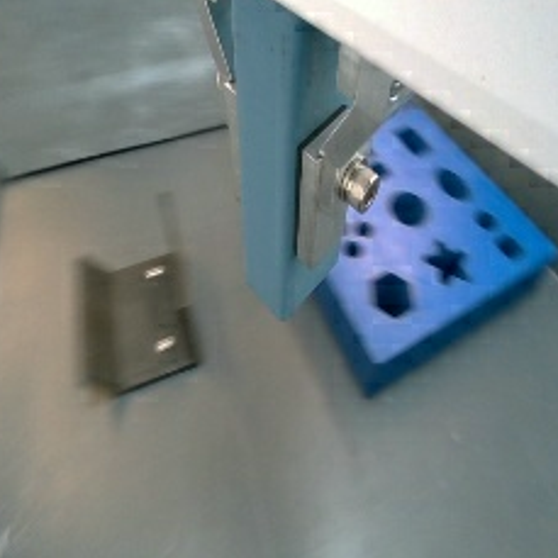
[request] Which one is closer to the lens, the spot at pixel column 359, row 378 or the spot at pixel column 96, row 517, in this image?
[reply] spot at pixel column 96, row 517
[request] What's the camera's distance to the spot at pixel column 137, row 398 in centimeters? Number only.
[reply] 36.3
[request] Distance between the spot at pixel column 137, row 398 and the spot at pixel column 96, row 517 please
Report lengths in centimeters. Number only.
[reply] 8.4
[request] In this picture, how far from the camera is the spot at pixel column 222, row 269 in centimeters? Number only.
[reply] 44.4
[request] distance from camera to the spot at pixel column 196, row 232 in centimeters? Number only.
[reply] 47.2
